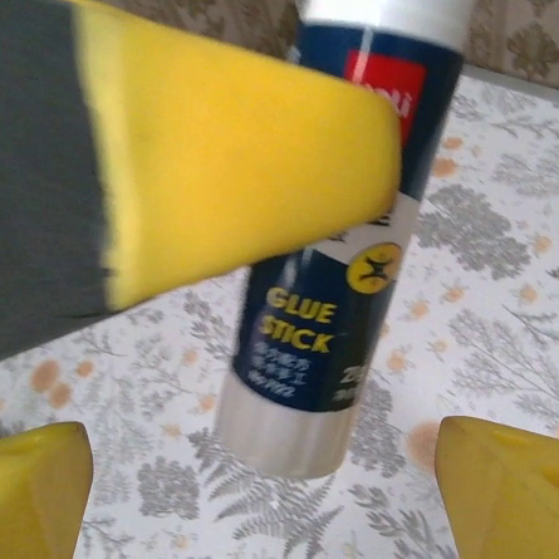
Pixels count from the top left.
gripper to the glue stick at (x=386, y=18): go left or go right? right
